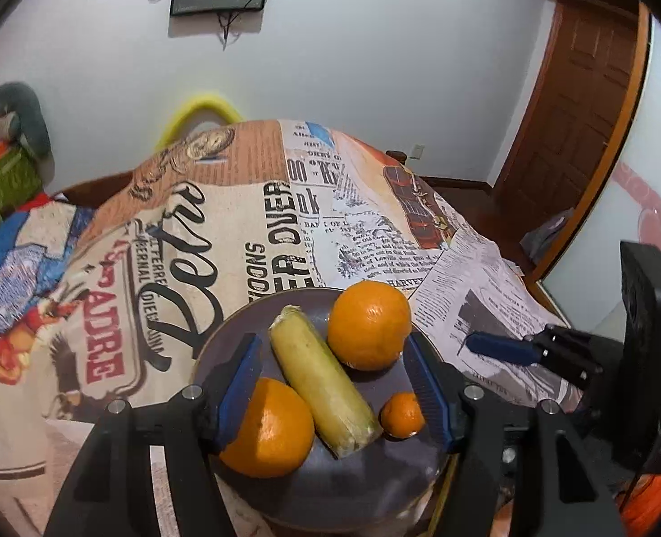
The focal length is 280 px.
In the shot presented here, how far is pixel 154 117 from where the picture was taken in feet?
3.137

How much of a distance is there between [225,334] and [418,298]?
0.622 feet

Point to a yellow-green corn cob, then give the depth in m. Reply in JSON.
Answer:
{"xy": [324, 389], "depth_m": 0.164}

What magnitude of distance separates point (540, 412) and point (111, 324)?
0.958 ft

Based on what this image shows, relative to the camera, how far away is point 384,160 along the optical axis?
550 millimetres

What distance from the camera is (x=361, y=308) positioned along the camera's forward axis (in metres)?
0.181

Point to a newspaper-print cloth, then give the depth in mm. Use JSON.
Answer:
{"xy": [177, 246], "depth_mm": 285}

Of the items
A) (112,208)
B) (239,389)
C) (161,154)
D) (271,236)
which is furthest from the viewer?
(161,154)

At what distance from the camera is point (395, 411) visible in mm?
164

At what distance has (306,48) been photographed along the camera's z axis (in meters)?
0.981

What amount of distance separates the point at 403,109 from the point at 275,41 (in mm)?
820

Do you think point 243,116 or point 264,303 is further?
point 243,116

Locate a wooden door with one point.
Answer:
[583,88]

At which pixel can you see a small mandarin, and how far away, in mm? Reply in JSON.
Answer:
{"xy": [403, 414], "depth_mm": 161}

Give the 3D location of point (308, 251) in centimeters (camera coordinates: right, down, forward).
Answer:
(-2.6, -2.0, 33.0)

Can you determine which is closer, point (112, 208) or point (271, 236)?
point (271, 236)

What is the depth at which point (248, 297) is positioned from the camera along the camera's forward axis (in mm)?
256

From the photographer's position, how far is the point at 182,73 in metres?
0.867

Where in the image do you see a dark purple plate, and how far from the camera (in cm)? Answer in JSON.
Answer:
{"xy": [335, 495], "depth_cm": 13.5}

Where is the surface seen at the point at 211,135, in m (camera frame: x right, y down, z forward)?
(-0.229, -0.255, 0.456)

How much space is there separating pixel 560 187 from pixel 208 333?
2.121m

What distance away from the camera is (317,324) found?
0.741 ft
